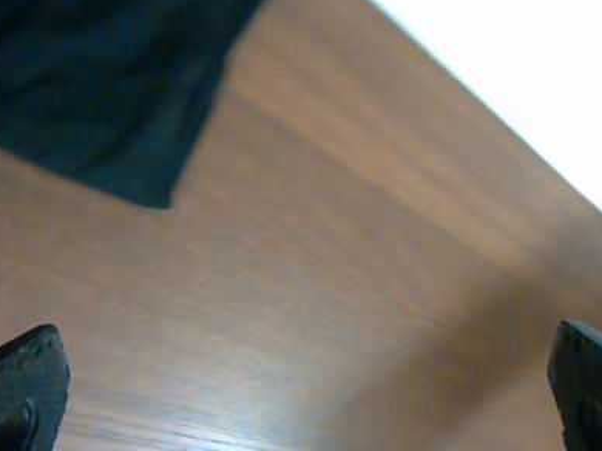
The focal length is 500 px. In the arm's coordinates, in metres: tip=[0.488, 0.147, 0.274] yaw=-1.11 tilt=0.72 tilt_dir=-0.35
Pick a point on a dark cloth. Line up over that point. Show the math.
Dark cloth: pixel (40, 13)
Going straight down, the gripper lands at: (80, 229)
Error right in the image ≈ -0.029 m
Error up in the image ≈ 0.135 m
Image right, in the arm's axes = (cos(yaw), sin(yaw)) = (cos(-1.11), sin(-1.11)) = (0.445, -0.896)
Image up, in the arm's axes = (-sin(yaw), cos(yaw)) = (0.896, 0.445)
Move = error right · image right + error up · image up = -0.029 · (0.445, -0.896) + 0.135 · (0.896, 0.445) = (0.108, 0.086) m
Goal = tip + move = (0.488, 0.147) + (0.108, 0.086) = (0.596, 0.233) m
Distance to move = √(0.108² + 0.086²) = 0.138 m
Lined up before moving (within 0.02 m)? 0.138 ≥ 0.02, so no
